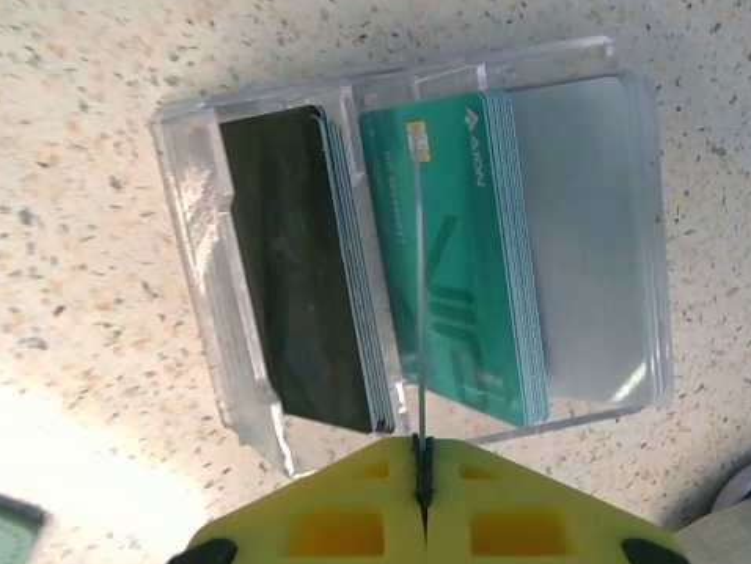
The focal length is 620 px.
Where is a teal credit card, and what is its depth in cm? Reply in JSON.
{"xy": [475, 369], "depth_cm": 16.8}
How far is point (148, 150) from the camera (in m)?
0.18
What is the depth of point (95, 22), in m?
0.18
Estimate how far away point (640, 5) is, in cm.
22.3
